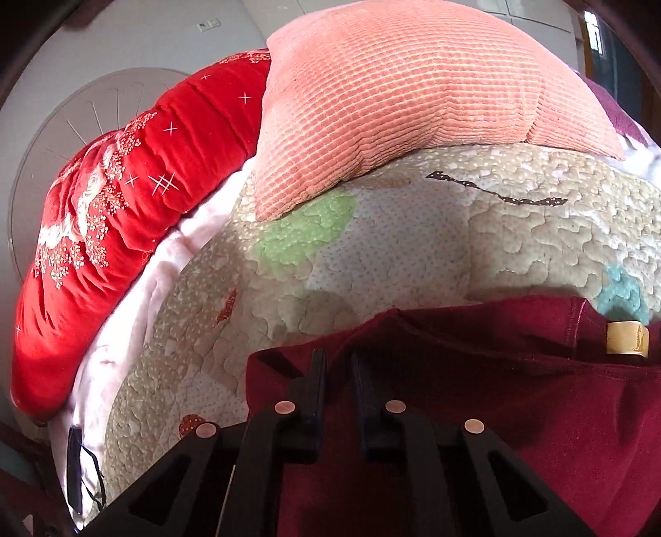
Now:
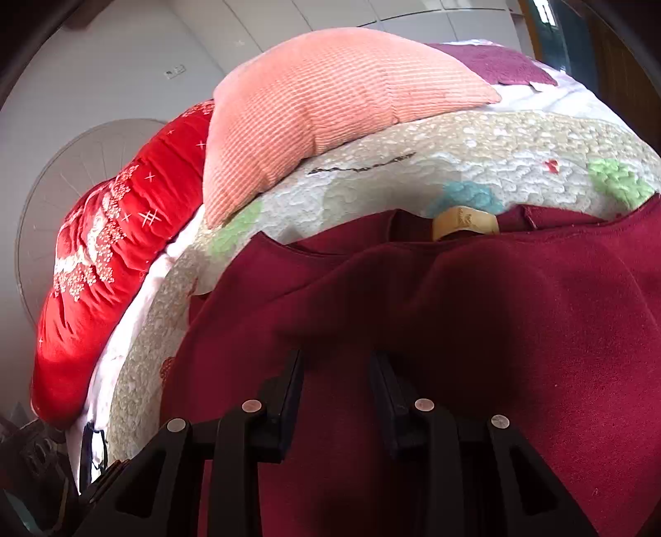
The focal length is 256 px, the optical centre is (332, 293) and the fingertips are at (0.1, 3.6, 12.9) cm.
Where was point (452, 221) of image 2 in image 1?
[632, 338]
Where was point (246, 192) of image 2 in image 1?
[330, 178]
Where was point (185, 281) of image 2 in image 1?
[212, 290]
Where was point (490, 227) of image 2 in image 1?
[646, 348]
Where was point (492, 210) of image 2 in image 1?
[643, 320]
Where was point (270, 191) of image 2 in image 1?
[359, 183]
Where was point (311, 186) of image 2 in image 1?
[442, 201]
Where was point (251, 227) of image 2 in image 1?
[339, 238]
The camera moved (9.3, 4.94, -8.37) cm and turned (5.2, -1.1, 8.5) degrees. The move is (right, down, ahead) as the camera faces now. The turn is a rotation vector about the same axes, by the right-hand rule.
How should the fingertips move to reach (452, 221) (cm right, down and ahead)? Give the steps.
Same point in image 1: (632, 338)
Lens distortion: too large to triangulate
Depth ~ 13.9 cm
Right of the camera ~ 7.3 cm
Down from the camera ~ -4.4 cm
Offset = (right, down, depth) - fingertips = (7.3, -4.4, 13.9) - (0.1, 3.6, 12.9) = (7.2, -8.0, 1.0) cm
If I closed now, would that point be between the fingertips? no
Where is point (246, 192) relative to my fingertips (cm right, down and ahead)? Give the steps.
Same point in image 1: (330, 178)
Lens distortion: too large to triangulate
Depth ~ 27.9 cm
Right of the camera ~ -10.4 cm
Down from the camera ~ -12.2 cm
Offset = (right, down, depth) - fingertips = (-10.4, -12.2, 27.9) - (0.1, 3.6, 12.9) = (-10.5, -15.8, 15.0) cm
If I closed now, would that point be between the fingertips? no
